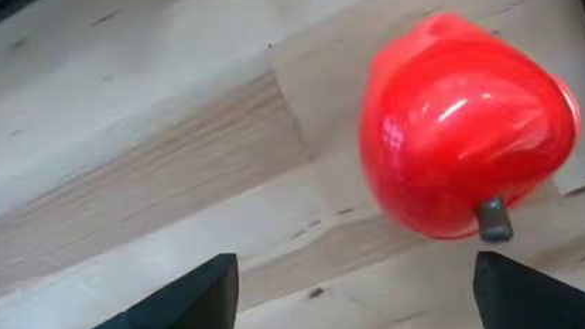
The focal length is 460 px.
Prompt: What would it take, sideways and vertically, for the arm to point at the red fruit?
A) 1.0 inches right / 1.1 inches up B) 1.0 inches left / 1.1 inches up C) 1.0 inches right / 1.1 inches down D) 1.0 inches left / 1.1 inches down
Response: A

